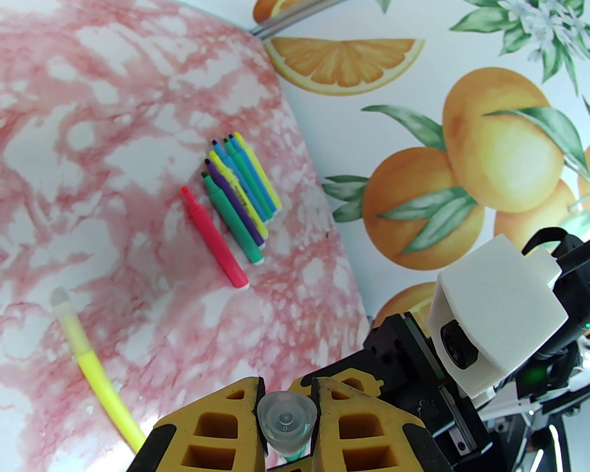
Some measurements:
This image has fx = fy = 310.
How far off is the pink pen at (215, 237) from whoever took this picture?
1) 0.146 m
2) 0.300 m
Answer:
2
The table at (69, 115) is how far from the camera?
1) 0.188 m
2) 0.677 m
3) 0.357 m
4) 1.285 m
Answer:
1
Would you say the pen cap at (286, 421) sits under 0.041 m away from the camera?
1) No
2) Yes
Answer:
1
what depth is point (83, 130) at
1) 0.440 m
2) 0.200 m
3) 0.967 m
4) 2.123 m
Answer:
2
Of point (153, 283) and the yellow pen at (99, 382), which lies nearer to the camera?
1) the yellow pen at (99, 382)
2) point (153, 283)
Answer:
1
Let me check the distance from the table at (69, 115) to the pen cap at (286, 421).
1) 0.480 m
2) 0.257 m
Answer:
2
Which is closer: point (124, 305), point (269, 20)?
1) point (124, 305)
2) point (269, 20)
Answer:
1
Tell me how far into the scene point (372, 179) sits, measured from the camera.
1) 1.066 m
2) 0.369 m
3) 0.627 m
4) 1.813 m
Answer:
3
